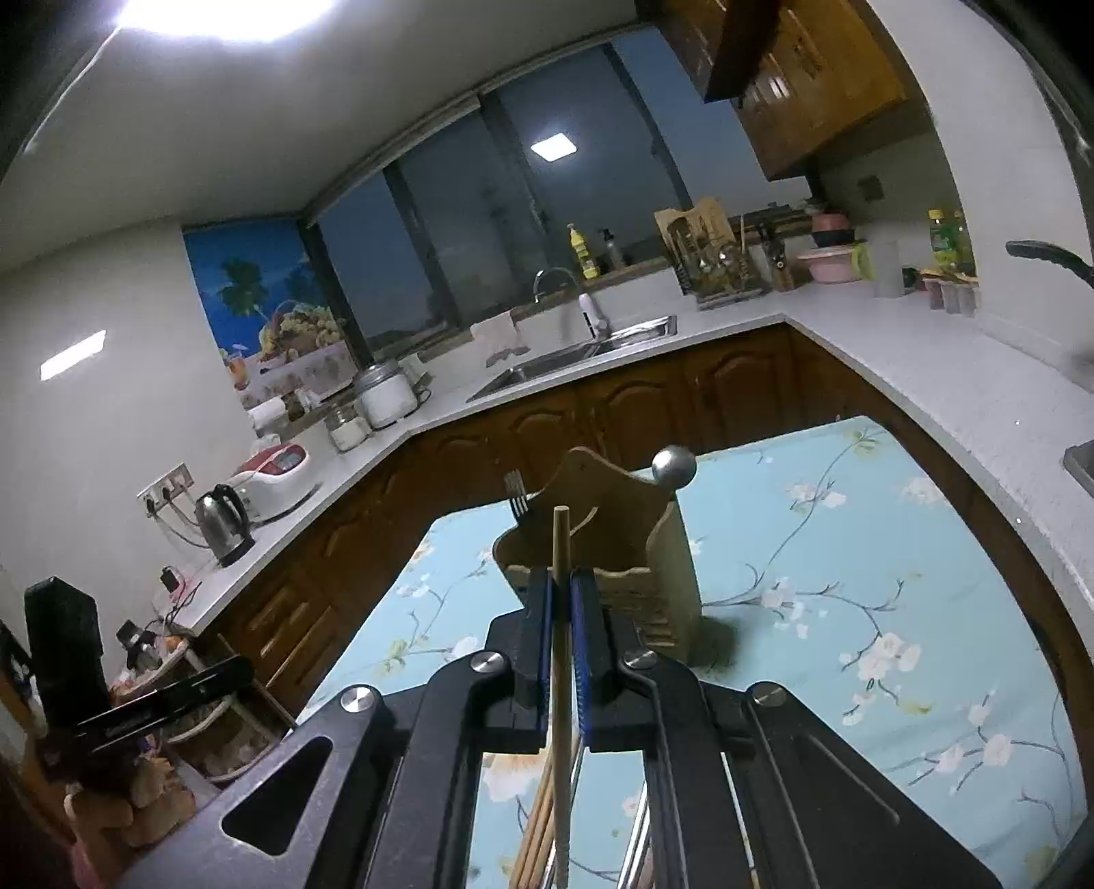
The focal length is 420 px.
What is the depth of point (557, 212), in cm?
171.8
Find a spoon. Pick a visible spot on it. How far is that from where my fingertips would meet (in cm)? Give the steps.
Where the fingertips would meet: at (559, 585), depth ~ 12.9 cm
Spoon: at (673, 466), depth ~ 31.4 cm
Forward = object depth - fingertip depth = 31.4 - 12.9 = 18.5 cm
Right of the fingertips ~ 8.8 cm
Down from the fingertips ~ -3.9 cm
Straight-line distance = sqrt(forward**2 + right**2 + down**2) = sqrt(18.5**2 + 8.8**2 + (-3.9)**2) = 20.9 cm
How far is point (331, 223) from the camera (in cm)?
196.6
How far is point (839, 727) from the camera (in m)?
0.20
